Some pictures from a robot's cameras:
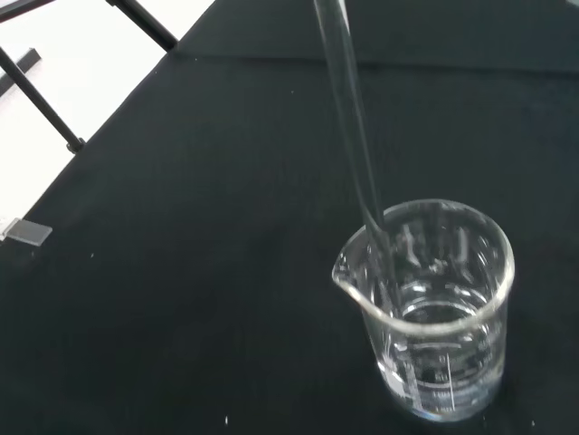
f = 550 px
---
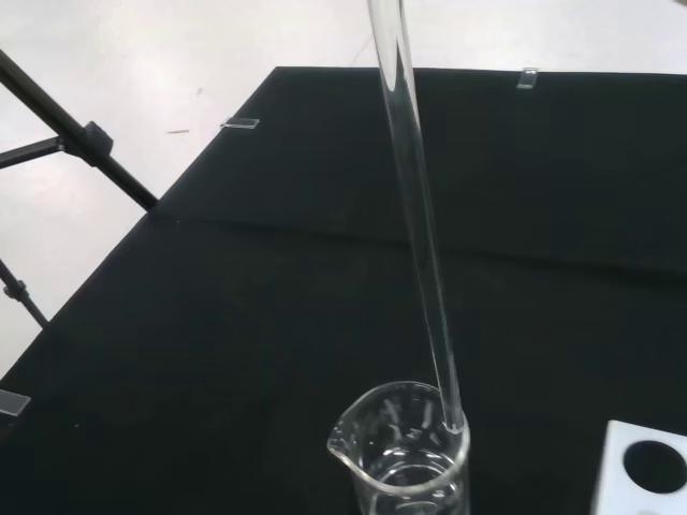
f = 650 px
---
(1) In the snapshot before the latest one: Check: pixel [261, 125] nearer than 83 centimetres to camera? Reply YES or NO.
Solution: YES.
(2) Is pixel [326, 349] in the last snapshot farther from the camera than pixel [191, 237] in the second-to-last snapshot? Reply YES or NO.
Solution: YES.
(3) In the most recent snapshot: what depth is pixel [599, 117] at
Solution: 71.0 centimetres.
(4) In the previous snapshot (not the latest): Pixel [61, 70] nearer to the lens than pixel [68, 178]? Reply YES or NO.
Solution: NO.
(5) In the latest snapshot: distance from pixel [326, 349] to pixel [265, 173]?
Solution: 27.3 centimetres.
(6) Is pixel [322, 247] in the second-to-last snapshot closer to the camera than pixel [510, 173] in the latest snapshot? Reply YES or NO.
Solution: YES.
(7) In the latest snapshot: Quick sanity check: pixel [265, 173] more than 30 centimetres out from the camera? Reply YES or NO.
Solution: YES.
